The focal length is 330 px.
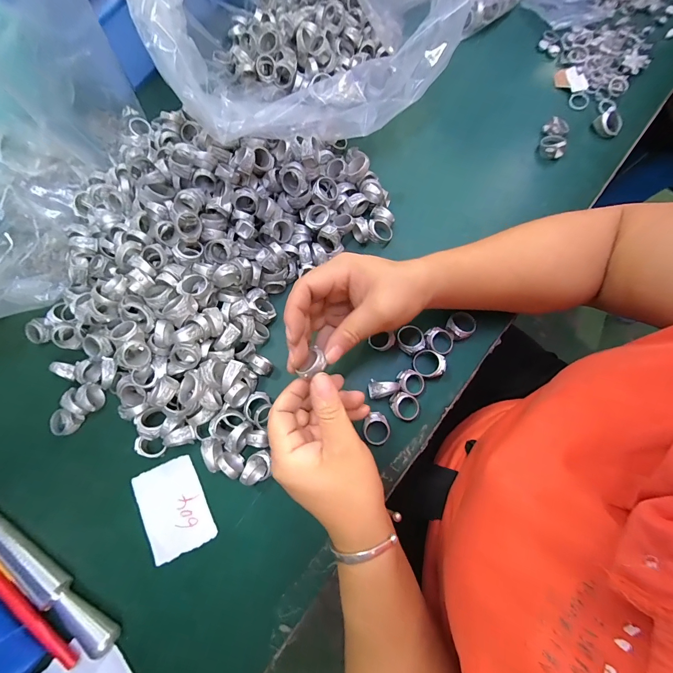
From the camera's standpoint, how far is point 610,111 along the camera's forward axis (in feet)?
1.21

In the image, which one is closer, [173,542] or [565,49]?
[173,542]

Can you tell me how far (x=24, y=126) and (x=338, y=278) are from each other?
36.7cm

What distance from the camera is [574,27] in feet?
1.36

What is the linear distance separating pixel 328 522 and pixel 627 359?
22.7cm

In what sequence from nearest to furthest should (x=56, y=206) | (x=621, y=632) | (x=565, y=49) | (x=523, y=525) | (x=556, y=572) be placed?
(x=621, y=632) → (x=556, y=572) → (x=523, y=525) → (x=56, y=206) → (x=565, y=49)

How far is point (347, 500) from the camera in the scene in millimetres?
212

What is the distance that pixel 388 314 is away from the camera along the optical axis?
0.25 m

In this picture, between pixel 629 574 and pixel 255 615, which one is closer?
pixel 629 574

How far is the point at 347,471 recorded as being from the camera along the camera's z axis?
0.21 m

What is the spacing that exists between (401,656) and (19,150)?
556 millimetres

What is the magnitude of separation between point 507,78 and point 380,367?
0.40m

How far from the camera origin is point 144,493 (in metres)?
0.30

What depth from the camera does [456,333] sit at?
1.049ft

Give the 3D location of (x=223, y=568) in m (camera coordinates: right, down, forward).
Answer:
(-0.097, 0.198, 0.283)

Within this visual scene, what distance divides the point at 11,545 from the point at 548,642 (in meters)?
0.39

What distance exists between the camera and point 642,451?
181mm

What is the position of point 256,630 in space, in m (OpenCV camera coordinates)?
(-0.065, 0.239, 0.269)

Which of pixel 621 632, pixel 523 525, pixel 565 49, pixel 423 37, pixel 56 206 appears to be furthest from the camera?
pixel 565 49

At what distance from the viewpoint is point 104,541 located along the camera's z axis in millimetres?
290

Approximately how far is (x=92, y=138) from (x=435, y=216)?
390mm

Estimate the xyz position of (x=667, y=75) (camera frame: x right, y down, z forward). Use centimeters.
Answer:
(39.8, -31.4, 39.8)
